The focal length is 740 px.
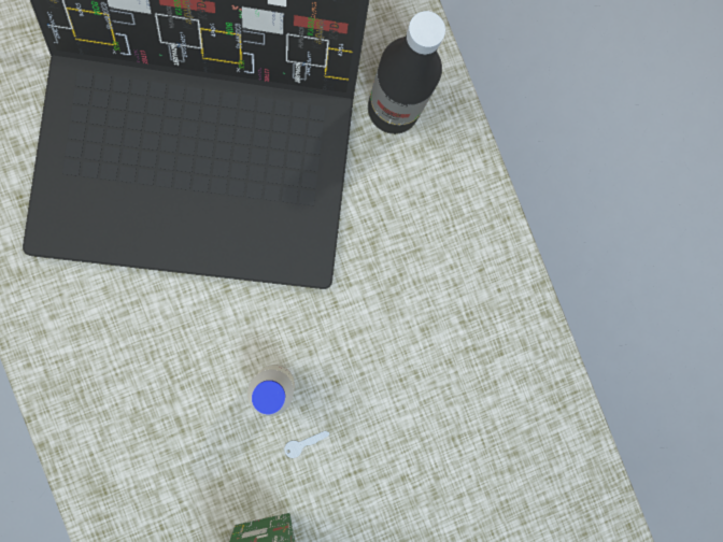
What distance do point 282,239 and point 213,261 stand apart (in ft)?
0.25

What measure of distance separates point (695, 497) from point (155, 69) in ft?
4.98

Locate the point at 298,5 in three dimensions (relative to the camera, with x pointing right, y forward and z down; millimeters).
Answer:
(-60, 705, -252)

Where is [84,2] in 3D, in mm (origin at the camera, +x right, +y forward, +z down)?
(-266, 727, -259)

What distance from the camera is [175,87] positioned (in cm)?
80.5

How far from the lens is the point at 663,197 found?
1.72 meters

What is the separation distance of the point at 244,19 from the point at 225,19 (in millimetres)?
19

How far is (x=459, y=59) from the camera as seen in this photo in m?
0.84

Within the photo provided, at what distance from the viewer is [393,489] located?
808mm

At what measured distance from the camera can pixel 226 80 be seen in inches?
31.90

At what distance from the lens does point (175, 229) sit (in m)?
0.80

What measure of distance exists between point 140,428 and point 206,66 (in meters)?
0.39

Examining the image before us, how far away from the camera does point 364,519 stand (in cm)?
80.4

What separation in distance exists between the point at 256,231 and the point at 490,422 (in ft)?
1.09

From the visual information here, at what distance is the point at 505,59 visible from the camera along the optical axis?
1707 millimetres

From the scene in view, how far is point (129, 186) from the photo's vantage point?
2.612 feet

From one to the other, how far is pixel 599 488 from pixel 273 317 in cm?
41.6

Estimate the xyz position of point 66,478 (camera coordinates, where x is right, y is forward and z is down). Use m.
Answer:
(-0.306, 0.784, 0.215)
